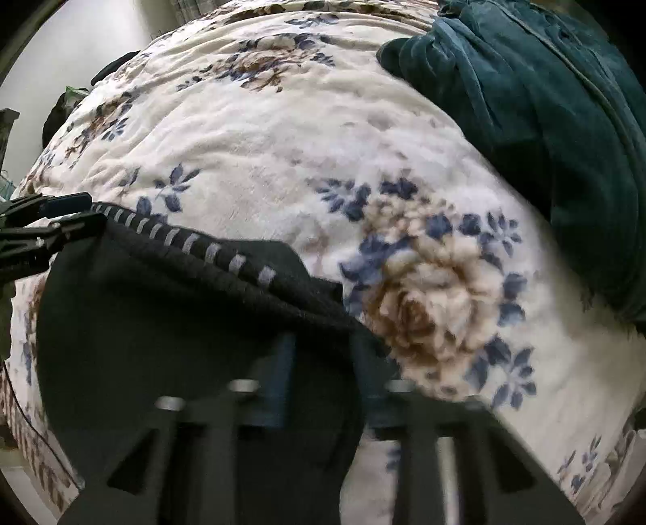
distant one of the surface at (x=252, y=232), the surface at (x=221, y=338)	the surface at (x=252, y=232)
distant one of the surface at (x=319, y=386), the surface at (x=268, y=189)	the surface at (x=268, y=189)
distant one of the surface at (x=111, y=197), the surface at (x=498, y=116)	the surface at (x=111, y=197)
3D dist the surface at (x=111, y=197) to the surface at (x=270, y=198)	150 mm
